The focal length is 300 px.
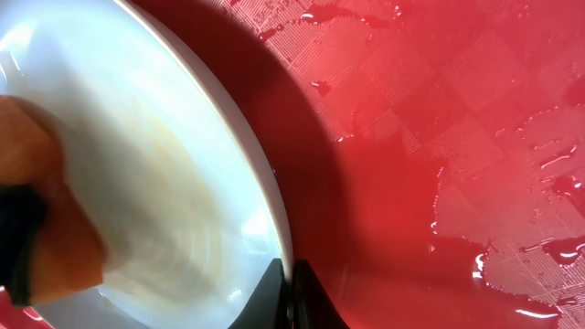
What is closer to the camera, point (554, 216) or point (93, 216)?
point (554, 216)

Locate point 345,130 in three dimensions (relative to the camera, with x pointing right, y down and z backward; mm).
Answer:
(15, -9, -80)

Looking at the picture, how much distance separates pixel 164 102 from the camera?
0.09 m

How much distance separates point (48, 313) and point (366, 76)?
0.18 m

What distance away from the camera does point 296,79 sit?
8.0 centimetres

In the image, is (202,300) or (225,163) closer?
(225,163)

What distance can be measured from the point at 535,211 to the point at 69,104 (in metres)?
0.15

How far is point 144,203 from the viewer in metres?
0.11

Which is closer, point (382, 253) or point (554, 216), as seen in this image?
point (554, 216)

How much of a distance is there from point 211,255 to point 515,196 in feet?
0.31

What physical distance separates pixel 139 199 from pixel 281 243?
0.06 metres

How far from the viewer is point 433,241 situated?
0.08 m

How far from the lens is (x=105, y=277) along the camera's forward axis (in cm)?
13.9

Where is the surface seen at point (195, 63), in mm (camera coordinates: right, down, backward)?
(-27, -28, -84)

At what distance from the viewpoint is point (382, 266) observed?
91 mm

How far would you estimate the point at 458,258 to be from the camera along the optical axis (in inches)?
3.20

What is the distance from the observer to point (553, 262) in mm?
73
